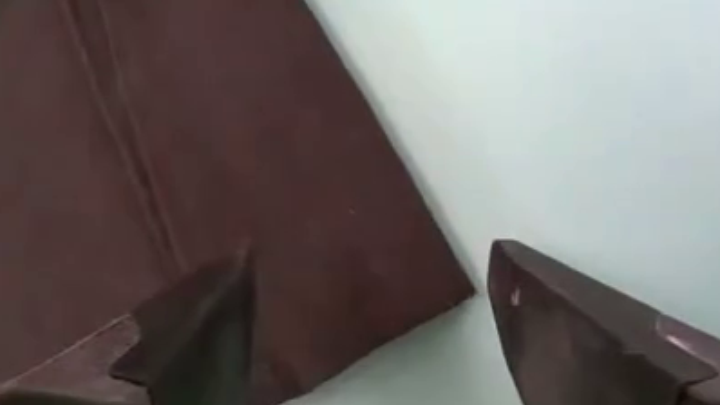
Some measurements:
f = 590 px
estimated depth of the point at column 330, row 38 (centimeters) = 15.6
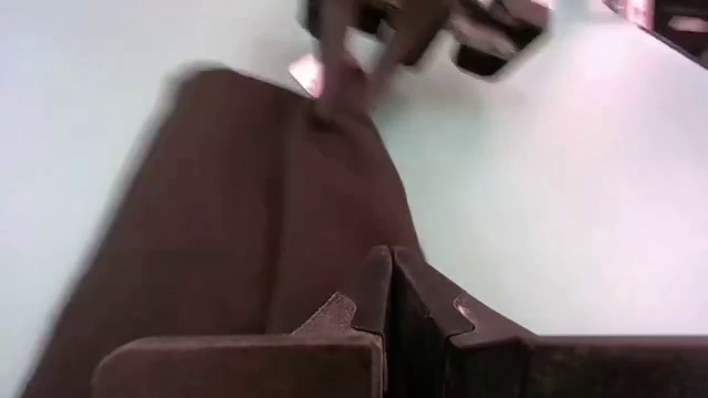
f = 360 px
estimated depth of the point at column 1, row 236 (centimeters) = 15.3
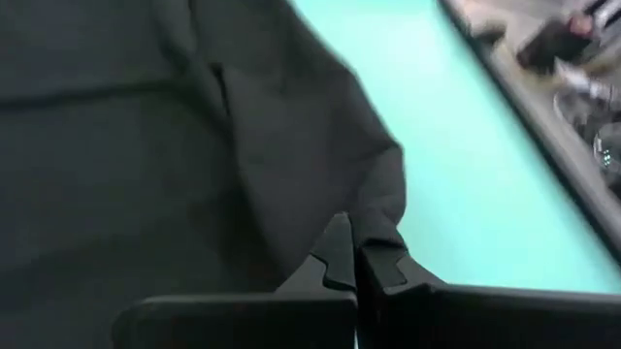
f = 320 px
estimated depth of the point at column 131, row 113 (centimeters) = 23.5
